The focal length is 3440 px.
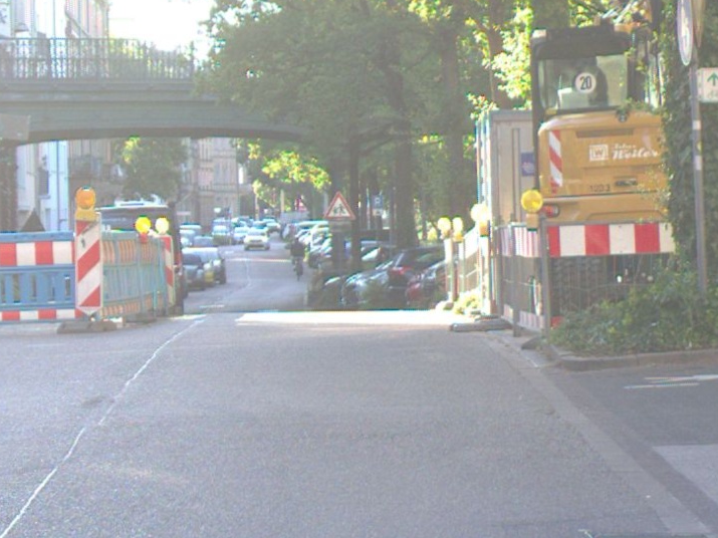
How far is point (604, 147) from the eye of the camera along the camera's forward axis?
31393mm

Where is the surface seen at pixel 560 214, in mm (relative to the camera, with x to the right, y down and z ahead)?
(1849, -496, 31505)

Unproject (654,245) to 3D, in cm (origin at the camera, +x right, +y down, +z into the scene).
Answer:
(239, -19, 2783)

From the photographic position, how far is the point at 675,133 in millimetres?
31137

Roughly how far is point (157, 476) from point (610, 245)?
11.1 m

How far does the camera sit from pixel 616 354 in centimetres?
2499

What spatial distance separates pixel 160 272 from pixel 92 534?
2610 centimetres

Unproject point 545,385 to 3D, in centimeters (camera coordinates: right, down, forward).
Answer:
(129, 80, 2375)

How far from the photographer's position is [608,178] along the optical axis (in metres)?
31.3

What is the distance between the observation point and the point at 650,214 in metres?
31.1

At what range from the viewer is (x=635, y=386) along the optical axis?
76.6ft

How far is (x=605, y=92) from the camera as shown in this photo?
31.7 metres

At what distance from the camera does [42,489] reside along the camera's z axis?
16650 millimetres

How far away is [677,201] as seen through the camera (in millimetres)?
31006
